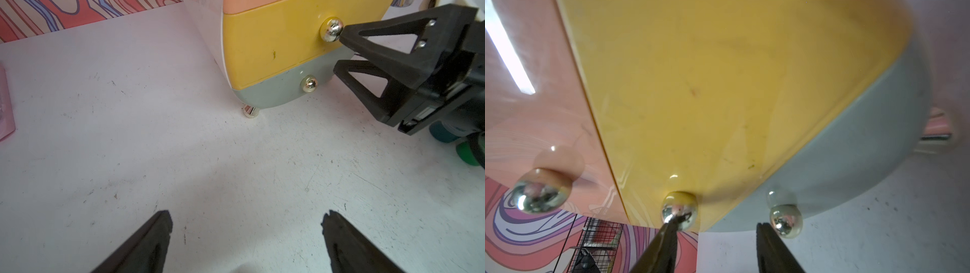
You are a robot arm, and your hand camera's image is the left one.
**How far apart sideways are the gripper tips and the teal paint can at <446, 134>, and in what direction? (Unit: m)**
0.290 meters to the right

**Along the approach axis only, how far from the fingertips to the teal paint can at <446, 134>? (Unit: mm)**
163 millimeters

